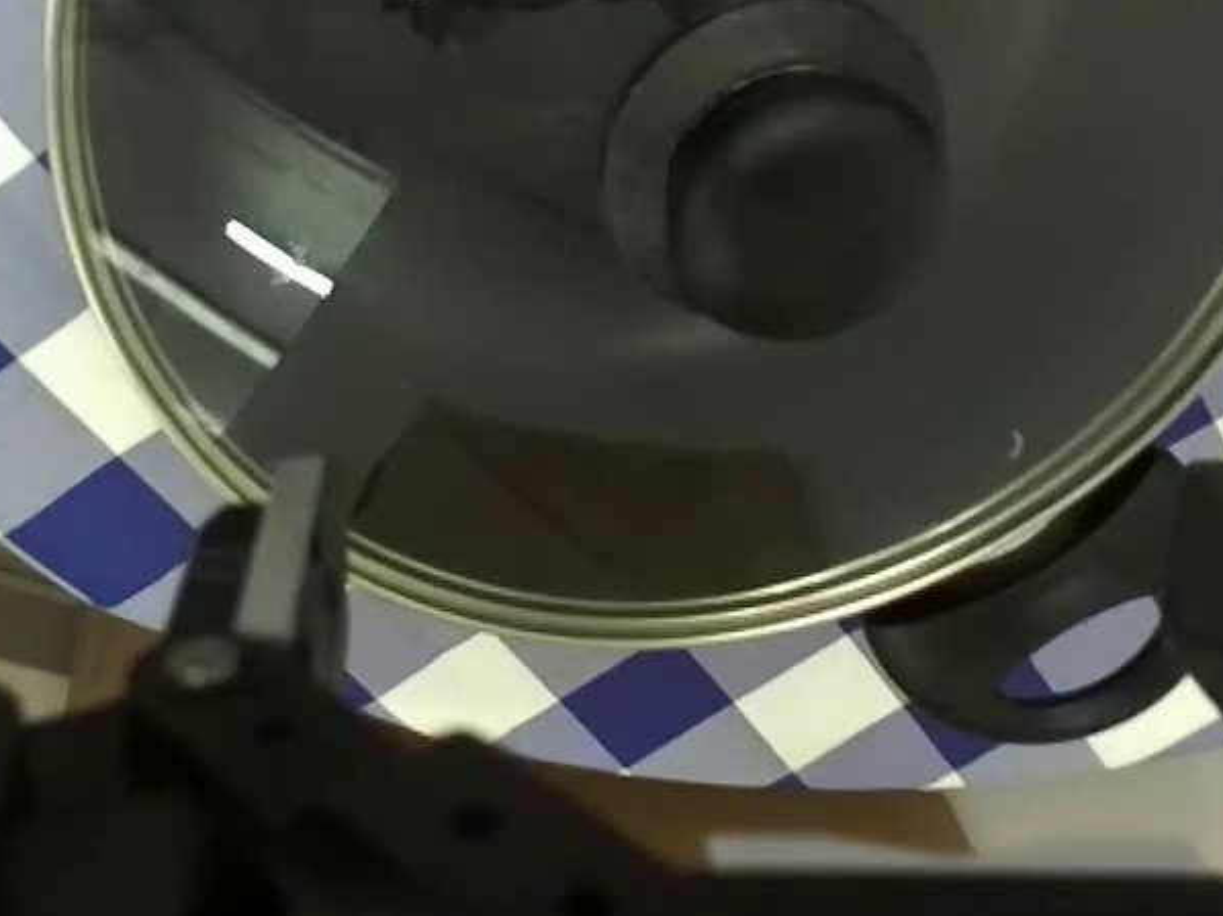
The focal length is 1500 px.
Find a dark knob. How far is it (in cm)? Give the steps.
Location: (806, 162)
Edge pixels: (670, 197), (937, 212)
Apparent span = sqrt((937 - 670)^2 + (212 - 197)^2) = 267 px
Real span: about 4.2 cm
Distance = focal length * real span / apparent span = 1500 * 4.2 / 267 = 23.6 cm
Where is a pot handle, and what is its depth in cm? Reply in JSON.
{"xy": [952, 643], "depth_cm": 35.2}
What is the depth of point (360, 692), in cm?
47.1
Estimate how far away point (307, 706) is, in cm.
11.1
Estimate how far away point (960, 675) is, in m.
0.356
